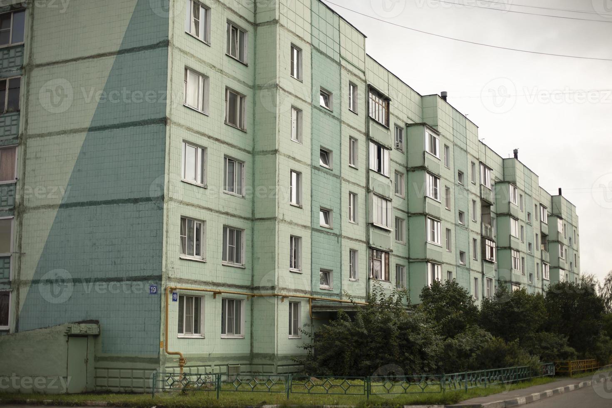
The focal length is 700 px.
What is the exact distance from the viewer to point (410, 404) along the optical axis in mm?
18078

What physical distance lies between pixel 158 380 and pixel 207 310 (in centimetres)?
527

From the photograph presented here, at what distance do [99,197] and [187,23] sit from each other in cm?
700

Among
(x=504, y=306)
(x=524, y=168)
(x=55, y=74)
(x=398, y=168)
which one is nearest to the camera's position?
(x=55, y=74)

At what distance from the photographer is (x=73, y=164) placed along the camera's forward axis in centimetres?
2519

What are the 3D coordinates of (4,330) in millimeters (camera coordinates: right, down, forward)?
(-10981, 4621, 25516)

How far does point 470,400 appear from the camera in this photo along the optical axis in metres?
19.5

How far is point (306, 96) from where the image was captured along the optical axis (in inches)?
1192

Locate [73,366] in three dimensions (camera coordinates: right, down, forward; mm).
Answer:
(-7352, 5137, 22172)

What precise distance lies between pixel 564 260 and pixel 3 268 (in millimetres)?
64901

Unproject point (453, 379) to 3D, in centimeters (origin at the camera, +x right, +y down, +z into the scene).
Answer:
(438, 521, 2084)

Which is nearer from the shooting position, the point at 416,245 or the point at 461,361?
the point at 461,361

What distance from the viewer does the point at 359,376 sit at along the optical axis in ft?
85.5

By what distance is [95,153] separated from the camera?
24.8 metres

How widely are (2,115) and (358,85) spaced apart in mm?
16715

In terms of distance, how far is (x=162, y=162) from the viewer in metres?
23.6

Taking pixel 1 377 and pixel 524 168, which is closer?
pixel 1 377

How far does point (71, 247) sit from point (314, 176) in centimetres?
1065

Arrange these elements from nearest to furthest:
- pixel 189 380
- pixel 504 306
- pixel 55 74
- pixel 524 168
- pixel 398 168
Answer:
pixel 189 380 < pixel 55 74 < pixel 504 306 < pixel 398 168 < pixel 524 168

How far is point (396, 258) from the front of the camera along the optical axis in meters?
40.2

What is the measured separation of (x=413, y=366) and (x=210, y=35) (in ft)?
48.3

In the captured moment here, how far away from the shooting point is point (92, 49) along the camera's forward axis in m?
25.6

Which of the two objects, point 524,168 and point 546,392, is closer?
point 546,392
